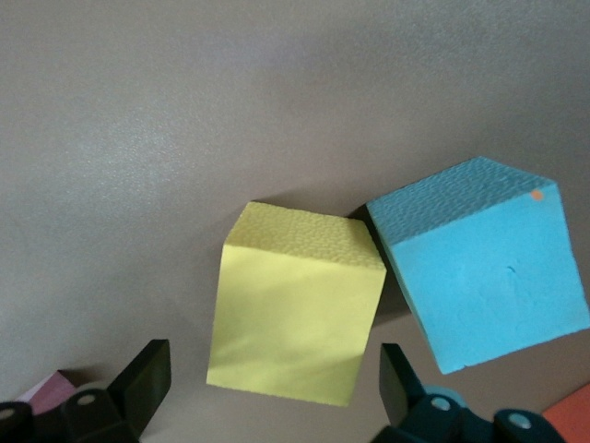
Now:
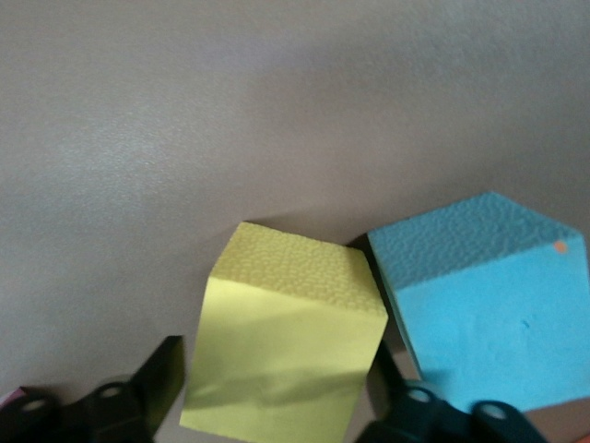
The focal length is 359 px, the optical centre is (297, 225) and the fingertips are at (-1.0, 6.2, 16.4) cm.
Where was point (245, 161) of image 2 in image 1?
[249, 144]
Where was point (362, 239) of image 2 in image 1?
[362, 209]
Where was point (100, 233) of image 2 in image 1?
[121, 221]
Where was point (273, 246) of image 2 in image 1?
[279, 220]
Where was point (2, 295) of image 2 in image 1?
[36, 286]
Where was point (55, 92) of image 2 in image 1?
[72, 94]
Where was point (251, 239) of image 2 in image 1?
[259, 215]
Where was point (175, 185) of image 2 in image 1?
[186, 171]
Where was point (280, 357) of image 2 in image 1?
[292, 313]
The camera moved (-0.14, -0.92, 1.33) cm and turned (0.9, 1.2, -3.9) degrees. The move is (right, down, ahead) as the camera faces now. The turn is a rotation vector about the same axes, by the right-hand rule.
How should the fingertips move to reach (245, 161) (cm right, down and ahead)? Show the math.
In image 1: (249, 144)
Lens distortion: small
With the camera's turn undone = (249, 144) rotated by (-0.9, -1.2, 3.9) degrees = (247, 146)
Disparity in y = 146 - 161 = -15 px
Pixels from centre = 146 - 225 = -79 px
Depth = (focal length * move down - pixels from centre * move ahead) / disparity = (359 * (-0.92) - (-79) * 1.33) / (-15) = (-330.28 - (-105.07)) / (-15) = -225.21 / (-15) = 15.0 cm
Right of the camera = (x - centre x) * depth / focal length = (245 - 297) * 15.0 / 359 = -2.2 cm
Down from the camera = (y - centre y) * depth / focal length = (161 - 225) * 15.0 / 359 = -2.7 cm
From the fingertips = (right, down, depth) - fingertips = (-2.2, -2.7, 15.0) - (-1.0, 6.2, 16.4) = (-1.2, -8.9, -1.4) cm
Is that point where the fingertips would close? no
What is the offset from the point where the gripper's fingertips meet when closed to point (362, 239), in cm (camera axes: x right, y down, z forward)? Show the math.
In image 1: (362, 209)
Lens distortion: small
With the camera's turn undone = (362, 209) rotated by (-0.9, -1.2, 3.9) degrees = (355, 219)
Disparity in y = 219 - 239 = -20 px
Pixels from centre = 219 - 225 = -6 px
Depth = (focal length * move down - pixels from centre * move ahead) / disparity = (359 * (-0.92) - (-6) * 1.33) / (-20) = (-330.28 - (-7.98)) / (-20) = -322.3 / (-20) = 16.1 cm
Right of the camera = (x - centre x) * depth / focal length = (362 - 297) * 16.1 / 359 = 2.9 cm
Down from the camera = (y - centre y) * depth / focal length = (239 - 225) * 16.1 / 359 = 0.6 cm
From the fingertips = (right, down, depth) - fingertips = (2.9, 0.6, 16.1) - (-1.0, 6.2, 16.4) = (3.9, -5.6, -0.3) cm
Is that point where the fingertips would close? no
